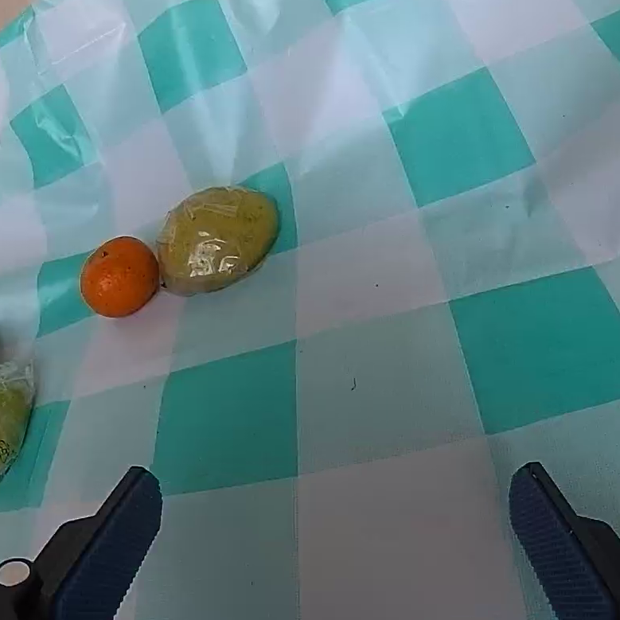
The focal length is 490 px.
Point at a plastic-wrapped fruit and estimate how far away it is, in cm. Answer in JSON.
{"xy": [217, 236], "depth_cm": 21.1}
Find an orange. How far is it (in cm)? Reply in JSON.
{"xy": [120, 276], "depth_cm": 21.3}
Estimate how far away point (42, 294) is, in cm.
25.8
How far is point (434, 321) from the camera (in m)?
0.167
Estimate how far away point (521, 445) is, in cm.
12.9
